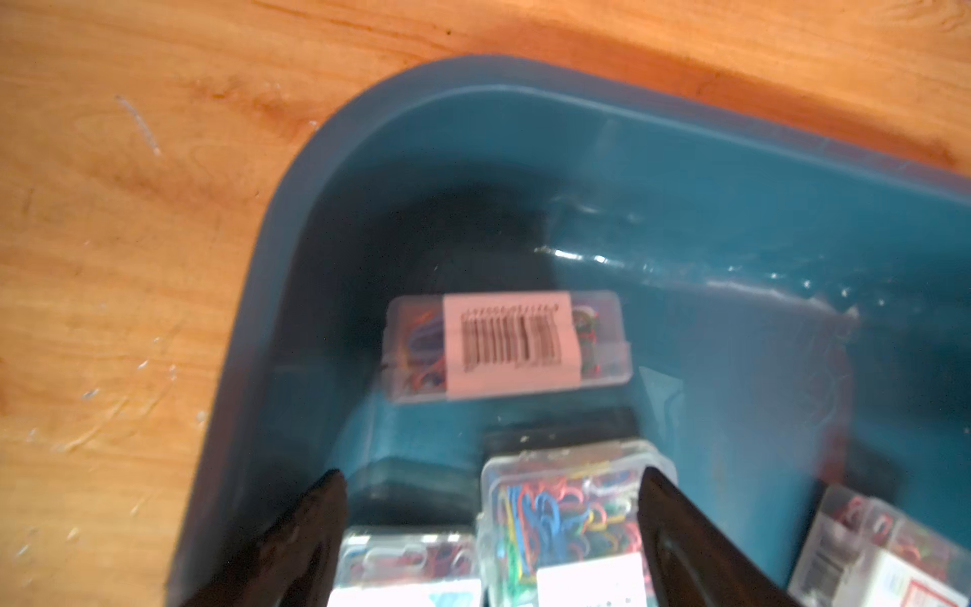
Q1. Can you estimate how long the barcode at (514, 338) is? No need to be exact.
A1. 3 centimetres or so.

